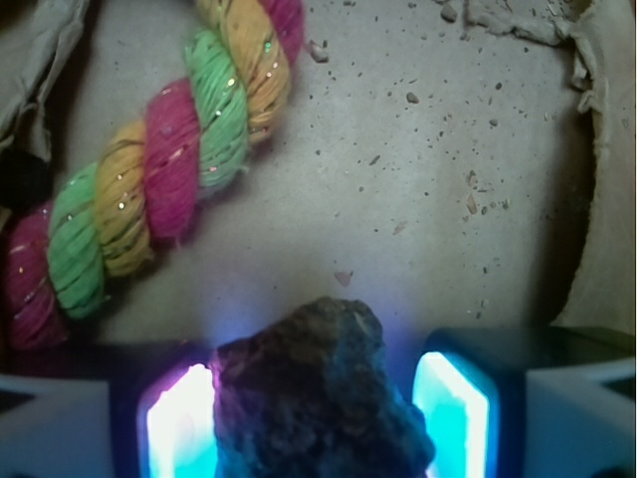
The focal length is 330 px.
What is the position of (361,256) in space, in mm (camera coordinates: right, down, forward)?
(14, 3, 79)

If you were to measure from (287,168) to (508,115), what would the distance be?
0.06m

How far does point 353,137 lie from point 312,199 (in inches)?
0.72

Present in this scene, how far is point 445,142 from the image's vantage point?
0.260ft

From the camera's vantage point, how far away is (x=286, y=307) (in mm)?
80

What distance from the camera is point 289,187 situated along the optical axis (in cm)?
8.0

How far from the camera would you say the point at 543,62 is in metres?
0.08

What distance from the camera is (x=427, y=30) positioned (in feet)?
0.26

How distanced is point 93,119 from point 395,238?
3.15 inches

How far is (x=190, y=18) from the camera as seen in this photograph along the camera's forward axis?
3.11 inches

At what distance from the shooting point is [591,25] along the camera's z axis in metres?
0.07

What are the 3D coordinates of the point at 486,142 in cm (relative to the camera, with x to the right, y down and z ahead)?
(4.6, -2.5, 8.0)

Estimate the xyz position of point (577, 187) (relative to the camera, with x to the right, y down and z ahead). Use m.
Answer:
(0.073, -0.015, 0.081)

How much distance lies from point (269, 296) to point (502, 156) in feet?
0.22

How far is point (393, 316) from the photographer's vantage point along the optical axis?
80mm

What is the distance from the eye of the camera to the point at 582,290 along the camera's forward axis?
0.07m

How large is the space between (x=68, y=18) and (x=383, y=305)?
0.10m
